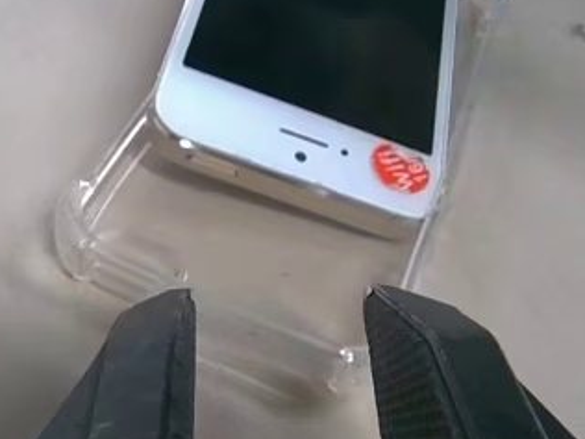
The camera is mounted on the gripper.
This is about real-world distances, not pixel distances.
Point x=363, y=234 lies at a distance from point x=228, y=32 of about 4.5 centimetres.
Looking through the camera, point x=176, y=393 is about 8.4 centimetres away.
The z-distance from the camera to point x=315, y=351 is 11.6 centimetres.
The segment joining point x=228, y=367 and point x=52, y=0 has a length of 8.5 centimetres.
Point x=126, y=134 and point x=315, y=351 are 5.2 centimetres apart.
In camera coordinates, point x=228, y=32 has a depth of 13.7 centimetres.
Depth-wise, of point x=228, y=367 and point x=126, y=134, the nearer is point x=228, y=367.
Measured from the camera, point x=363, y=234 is 13.4 centimetres away.
